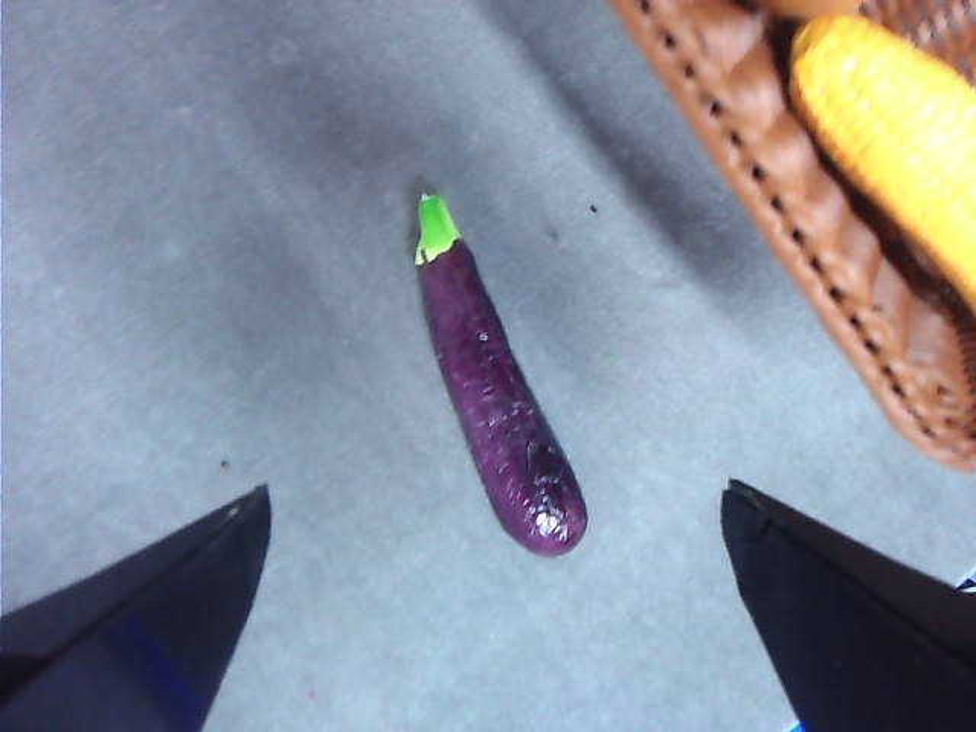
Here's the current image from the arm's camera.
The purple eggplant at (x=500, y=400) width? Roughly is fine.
Approximately 34 mm.
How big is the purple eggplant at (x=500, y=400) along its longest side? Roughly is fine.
158 mm, roughly.
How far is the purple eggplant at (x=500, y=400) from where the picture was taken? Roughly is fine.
I'd estimate 307 mm.
